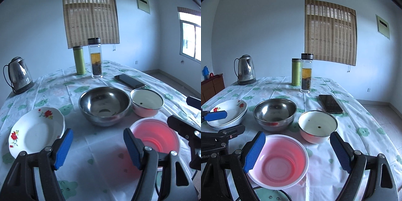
- point [269, 120] depth from viewpoint: 28 centimetres.
- point [358, 138]/the phone located at [330, 103] closer to camera: Point [358, 138].
- 3D distance between the phone located at [330, 103] and point [266, 95]: 33 centimetres.
- point [236, 70] depth estimate: 182 centimetres.
- range to point [266, 95]: 48 centimetres.
- line length point [231, 93] to point [269, 120]: 45 centimetres.
- z offset point [297, 57] from point [231, 93]: 125 centimetres.
